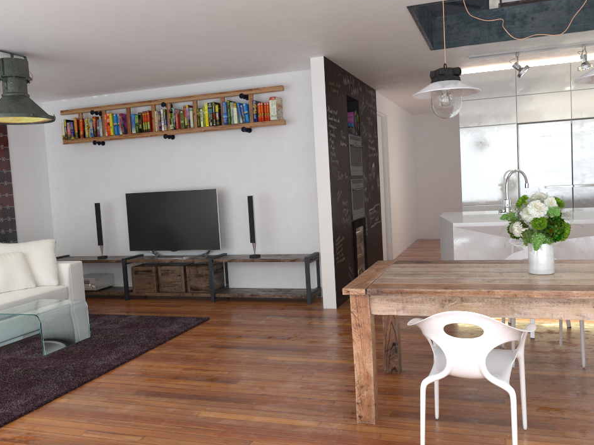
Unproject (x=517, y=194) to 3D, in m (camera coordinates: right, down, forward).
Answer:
(2.53, -0.33, 6.39)

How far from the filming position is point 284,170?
628cm

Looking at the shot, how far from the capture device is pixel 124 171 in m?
7.00

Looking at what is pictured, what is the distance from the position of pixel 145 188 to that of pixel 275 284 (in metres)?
2.04

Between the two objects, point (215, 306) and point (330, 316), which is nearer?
point (330, 316)

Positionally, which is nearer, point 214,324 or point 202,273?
point 214,324

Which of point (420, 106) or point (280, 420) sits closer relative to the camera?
point (280, 420)

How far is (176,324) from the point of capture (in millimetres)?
5287

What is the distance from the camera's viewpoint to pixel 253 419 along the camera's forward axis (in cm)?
311

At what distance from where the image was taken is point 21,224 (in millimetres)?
6973

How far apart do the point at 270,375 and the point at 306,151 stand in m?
3.02

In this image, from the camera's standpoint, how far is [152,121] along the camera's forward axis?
21.8ft

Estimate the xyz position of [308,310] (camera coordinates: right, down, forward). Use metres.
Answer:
(0.11, 0.89, 5.66)

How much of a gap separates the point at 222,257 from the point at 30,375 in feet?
8.65

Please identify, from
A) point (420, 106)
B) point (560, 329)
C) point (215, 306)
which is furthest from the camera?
point (420, 106)

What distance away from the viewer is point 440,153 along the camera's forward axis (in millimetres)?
11080

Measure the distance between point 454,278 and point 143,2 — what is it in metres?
2.60

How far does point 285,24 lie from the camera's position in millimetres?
4293

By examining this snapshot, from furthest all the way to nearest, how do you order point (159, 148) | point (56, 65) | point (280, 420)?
point (159, 148) > point (56, 65) > point (280, 420)

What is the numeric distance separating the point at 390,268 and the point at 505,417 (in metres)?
1.04

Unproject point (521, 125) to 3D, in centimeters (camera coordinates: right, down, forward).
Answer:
(254, -111, 632)

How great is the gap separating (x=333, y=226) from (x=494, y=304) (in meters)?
3.00

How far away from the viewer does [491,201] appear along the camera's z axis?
21.3ft
